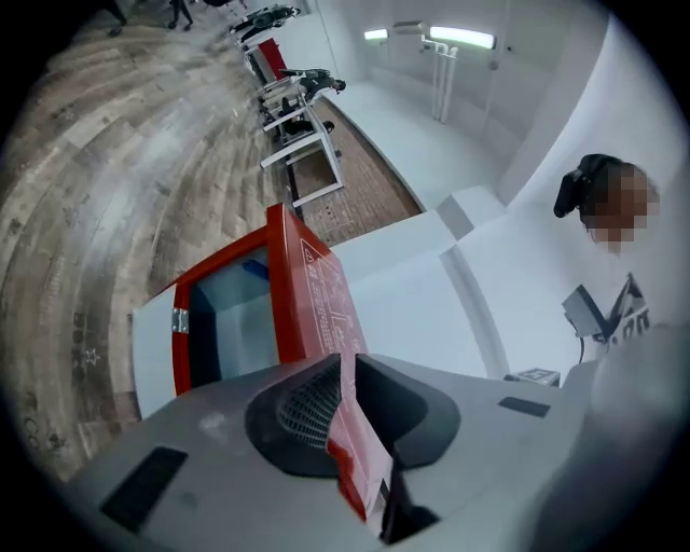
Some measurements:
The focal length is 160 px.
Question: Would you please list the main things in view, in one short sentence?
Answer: In view are a red box with a metal hinge, a grey gripper body, a wood-plank floor, white walls, some metal frames and a person with a blurred face.

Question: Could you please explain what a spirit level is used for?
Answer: A spirit level is used to check whether a surface is perfectly horizontal or vertical.

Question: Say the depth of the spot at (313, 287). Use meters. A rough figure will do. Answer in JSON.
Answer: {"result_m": 0.2}

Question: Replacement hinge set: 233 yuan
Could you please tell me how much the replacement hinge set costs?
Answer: 233 yuan

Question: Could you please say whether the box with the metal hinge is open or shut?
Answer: It is open.

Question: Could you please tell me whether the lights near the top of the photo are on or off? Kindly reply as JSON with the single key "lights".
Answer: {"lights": "on"}

